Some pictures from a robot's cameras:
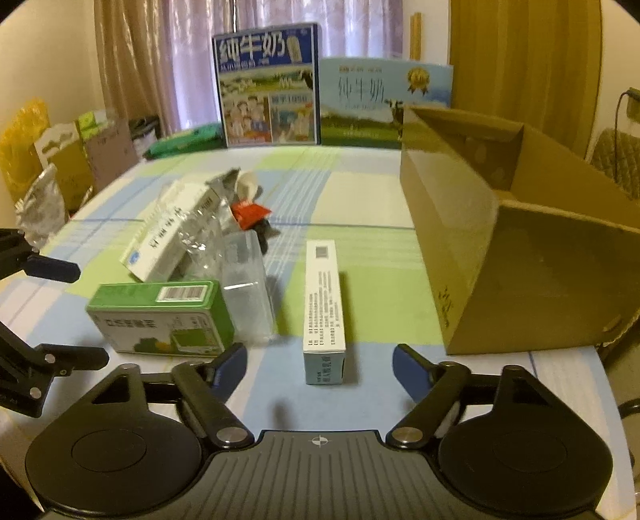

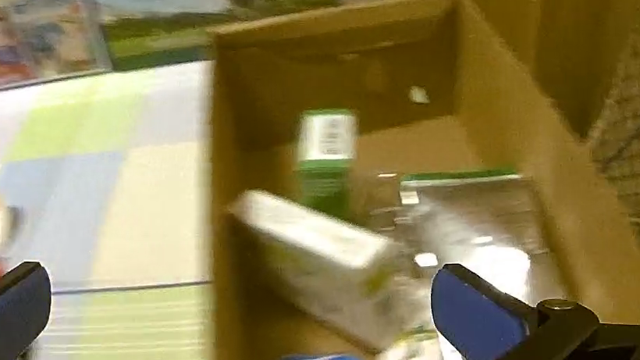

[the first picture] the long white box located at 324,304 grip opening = 1.0 inches.
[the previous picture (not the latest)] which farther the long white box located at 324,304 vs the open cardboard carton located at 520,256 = The long white box.
